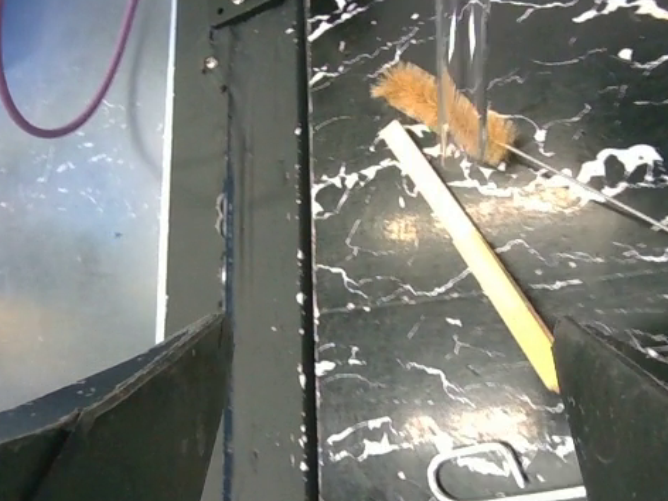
Question: Determine how far the end effector tips are from the pale wooden stick at pixel (520,314).
Answer: approximately 13.1 cm

Question: Along the approach vector, what's the offset from the TCP to the brown brush at pixel (406,87)?
Answer: approximately 19.3 cm

Question: What's the horizontal offset of the brown brush at pixel (406,87) from the tool tip in this view?
Answer: 0.8 cm to the right

